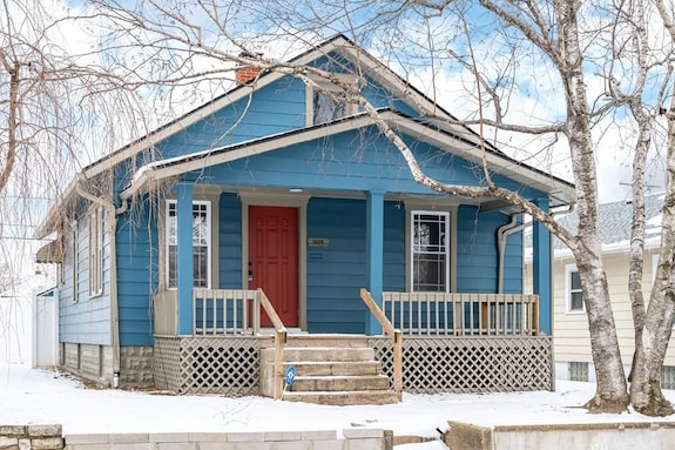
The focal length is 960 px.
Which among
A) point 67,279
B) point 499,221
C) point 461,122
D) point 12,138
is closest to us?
point 12,138

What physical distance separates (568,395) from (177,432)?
7.56m

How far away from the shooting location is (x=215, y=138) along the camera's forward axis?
52.0 feet

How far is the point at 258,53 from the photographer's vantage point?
12.1 m

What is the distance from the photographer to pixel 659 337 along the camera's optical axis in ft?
37.8

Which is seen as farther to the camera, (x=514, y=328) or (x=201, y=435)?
(x=514, y=328)

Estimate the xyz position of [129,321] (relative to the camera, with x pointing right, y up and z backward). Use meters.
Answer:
(-3.28, -1.52, -15.20)

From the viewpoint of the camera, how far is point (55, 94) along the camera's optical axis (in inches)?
333

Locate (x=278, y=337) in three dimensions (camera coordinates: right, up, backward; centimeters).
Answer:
(-77, -148, -1267)

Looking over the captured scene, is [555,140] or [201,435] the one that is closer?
[201,435]

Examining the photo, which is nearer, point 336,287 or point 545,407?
point 545,407

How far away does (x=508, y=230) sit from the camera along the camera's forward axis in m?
17.5

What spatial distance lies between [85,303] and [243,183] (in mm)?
6031

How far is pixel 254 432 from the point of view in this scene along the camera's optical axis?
906cm

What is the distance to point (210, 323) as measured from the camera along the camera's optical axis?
600 inches

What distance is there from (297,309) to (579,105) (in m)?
6.40

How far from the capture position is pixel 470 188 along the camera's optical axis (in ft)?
39.4

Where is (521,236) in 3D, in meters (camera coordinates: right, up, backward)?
(3.46, -0.22, -18.05)

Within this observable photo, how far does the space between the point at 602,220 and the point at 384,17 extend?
1295 centimetres

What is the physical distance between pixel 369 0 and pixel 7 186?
517cm

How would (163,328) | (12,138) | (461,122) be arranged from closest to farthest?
(12,138), (461,122), (163,328)

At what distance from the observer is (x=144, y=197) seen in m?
14.7

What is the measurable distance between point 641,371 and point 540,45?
4.11 meters
